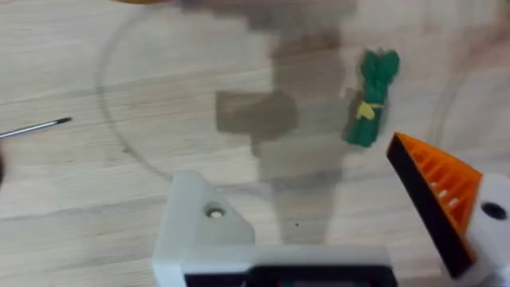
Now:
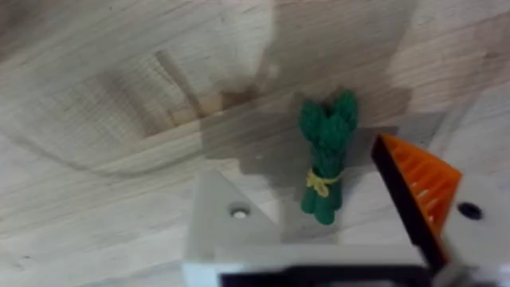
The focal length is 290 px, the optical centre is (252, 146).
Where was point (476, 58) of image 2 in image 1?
[463, 70]
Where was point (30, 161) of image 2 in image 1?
[190, 79]
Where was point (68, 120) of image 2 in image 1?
[227, 57]
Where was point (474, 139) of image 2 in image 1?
[464, 125]
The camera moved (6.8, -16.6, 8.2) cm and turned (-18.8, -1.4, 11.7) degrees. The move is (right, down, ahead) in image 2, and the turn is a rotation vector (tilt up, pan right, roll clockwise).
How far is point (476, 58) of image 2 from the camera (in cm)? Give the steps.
Match in image 1: (463, 70)
Lens distortion: small
Corrected for the turn = (463, 70) rotated by (18.8, 1.4, -11.7) degrees = (481, -104)
Disparity in y = -104 - 58 = -162 px
Pixels from centre = -104 - 146 = -250 px
Depth = (focal length * move down - pixels from centre * move ahead) / disparity = (290 * (-16.6) - (-250) * 8.2) / (-162) = (-4814 - (-2050)) / (-162) = -2764 / (-162) = 17.1 cm
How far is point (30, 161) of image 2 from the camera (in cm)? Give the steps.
Match in image 1: (190, 79)
Lens distortion: small
Corrected for the turn = (190, 79) rotated by (18.8, 1.4, -11.7) degrees = (165, -16)
Disparity in y = -16 - 161 = -177 px
Pixels from centre = -16 - 146 = -162 px
Depth = (focal length * move down - pixels from centre * move ahead) / disparity = (290 * (-16.6) - (-162) * 8.2) / (-177) = (-4814 - (-1328.4)) / (-177) = -3485.6 / (-177) = 19.7 cm
